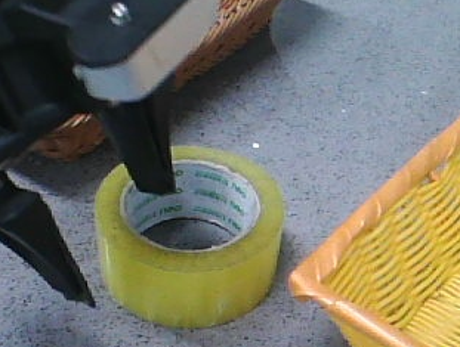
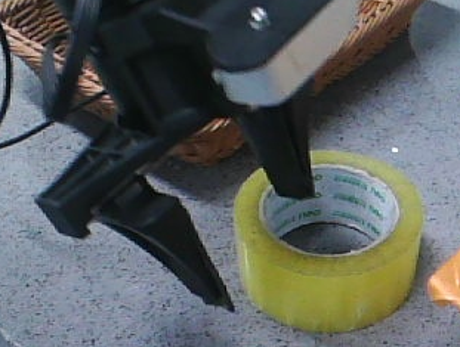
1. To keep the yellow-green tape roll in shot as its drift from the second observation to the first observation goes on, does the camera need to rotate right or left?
left
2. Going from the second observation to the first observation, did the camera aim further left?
no
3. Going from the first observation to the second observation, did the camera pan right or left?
left
